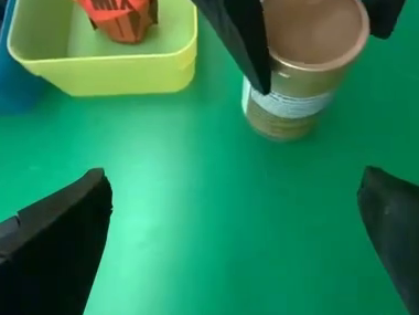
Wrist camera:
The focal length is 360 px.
Query: Give the end-effector-frame move to the upright spice jar at (303, 56), all three parts. Report lengths in cm. A rough figure will do. Spell it out.
Result: right by four centimetres, up by three centimetres, forward by eight centimetres
